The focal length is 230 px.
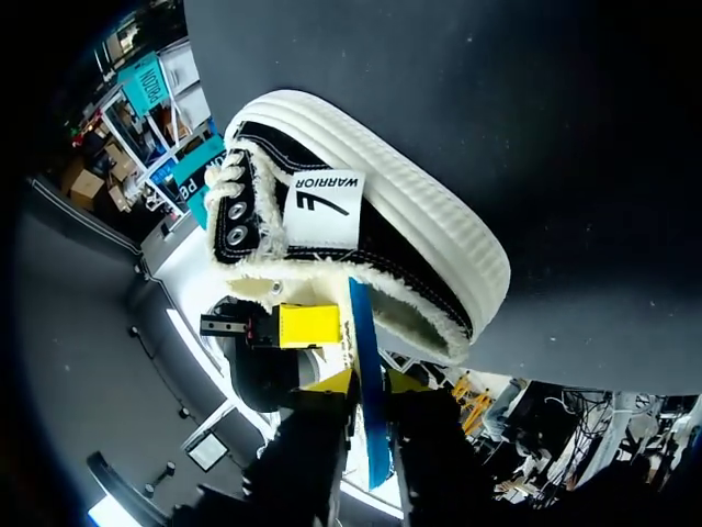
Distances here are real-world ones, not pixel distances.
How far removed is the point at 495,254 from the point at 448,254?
24 millimetres

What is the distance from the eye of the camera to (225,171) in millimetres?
114

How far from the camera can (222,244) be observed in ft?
0.309

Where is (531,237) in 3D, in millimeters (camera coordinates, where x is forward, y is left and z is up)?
(79, -70, 18)

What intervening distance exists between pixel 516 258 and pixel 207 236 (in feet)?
0.499

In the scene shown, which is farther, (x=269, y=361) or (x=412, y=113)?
(x=269, y=361)

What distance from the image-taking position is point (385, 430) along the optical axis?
0.261 feet

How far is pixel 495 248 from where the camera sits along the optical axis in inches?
3.61

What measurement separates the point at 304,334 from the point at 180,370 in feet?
11.169

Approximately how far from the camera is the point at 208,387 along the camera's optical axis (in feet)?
7.411

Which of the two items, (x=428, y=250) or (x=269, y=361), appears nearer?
(x=428, y=250)

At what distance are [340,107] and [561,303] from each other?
6.27 inches

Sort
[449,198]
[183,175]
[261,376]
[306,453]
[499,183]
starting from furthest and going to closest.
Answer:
[183,175]
[261,376]
[449,198]
[499,183]
[306,453]

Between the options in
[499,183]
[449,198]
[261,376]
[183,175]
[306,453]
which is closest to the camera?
[306,453]

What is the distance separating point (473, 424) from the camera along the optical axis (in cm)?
231.4

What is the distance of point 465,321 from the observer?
9.5cm

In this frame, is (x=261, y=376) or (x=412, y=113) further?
(x=261, y=376)

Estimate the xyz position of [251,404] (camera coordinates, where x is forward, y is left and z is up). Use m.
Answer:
(0.173, 0.107, -0.116)

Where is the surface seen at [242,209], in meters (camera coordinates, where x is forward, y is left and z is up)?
(0.104, 0.064, 0.037)

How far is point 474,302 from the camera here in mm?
94

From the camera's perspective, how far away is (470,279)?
9.2 cm

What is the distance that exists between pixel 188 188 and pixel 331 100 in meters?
0.433

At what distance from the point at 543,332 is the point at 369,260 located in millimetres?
111
